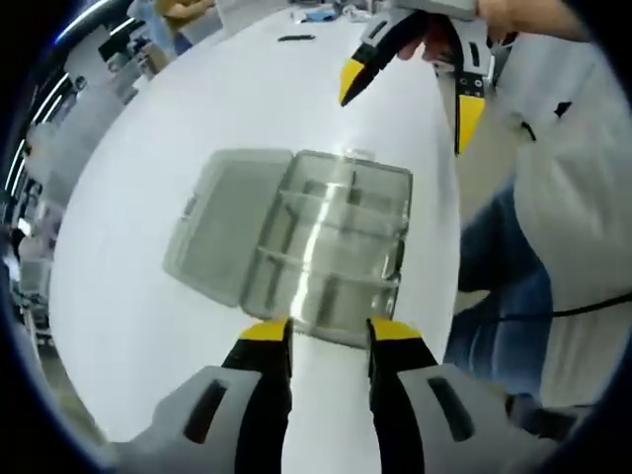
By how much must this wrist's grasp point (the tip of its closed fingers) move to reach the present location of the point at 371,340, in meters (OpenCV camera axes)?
(0.023, -0.001, -0.042)

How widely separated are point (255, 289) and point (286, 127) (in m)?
0.23

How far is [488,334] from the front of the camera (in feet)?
0.75

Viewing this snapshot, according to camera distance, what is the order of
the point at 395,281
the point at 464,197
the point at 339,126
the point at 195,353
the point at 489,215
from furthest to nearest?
the point at 464,197
the point at 489,215
the point at 339,126
the point at 195,353
the point at 395,281

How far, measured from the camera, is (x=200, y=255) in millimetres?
198

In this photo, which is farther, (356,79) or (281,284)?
(281,284)

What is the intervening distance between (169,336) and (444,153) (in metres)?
0.44

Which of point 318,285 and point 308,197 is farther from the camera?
point 318,285

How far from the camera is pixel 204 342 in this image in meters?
0.18

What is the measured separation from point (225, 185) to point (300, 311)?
17.1 centimetres

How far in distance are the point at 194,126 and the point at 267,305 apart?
1.155 ft

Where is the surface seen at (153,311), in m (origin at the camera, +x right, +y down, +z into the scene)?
(-0.228, 0.109, 0.191)

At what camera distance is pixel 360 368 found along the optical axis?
6.58 inches

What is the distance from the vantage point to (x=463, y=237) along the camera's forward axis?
42.5cm

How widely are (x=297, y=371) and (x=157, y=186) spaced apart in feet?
1.13

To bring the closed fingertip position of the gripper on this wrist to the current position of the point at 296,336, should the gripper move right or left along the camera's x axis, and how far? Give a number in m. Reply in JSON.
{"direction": "left", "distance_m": 0.025}

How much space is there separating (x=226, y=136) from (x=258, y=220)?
178mm

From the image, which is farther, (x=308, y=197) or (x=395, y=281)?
(x=308, y=197)

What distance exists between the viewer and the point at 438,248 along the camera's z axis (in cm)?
20.5

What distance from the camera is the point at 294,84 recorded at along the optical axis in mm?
326

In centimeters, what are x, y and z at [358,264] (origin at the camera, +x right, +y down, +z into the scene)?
(3.3, 3.4, 20.5)

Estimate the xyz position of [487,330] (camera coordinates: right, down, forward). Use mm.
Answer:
(264, 165, 236)

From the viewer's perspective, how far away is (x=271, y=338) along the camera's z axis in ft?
0.27

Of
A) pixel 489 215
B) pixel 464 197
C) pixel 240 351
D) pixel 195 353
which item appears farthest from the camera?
pixel 464 197

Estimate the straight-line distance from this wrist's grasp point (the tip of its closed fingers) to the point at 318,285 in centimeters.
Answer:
7.5

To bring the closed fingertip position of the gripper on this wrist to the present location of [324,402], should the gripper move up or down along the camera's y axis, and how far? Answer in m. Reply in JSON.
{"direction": "down", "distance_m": 0.120}

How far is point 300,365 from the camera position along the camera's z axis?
0.562 ft
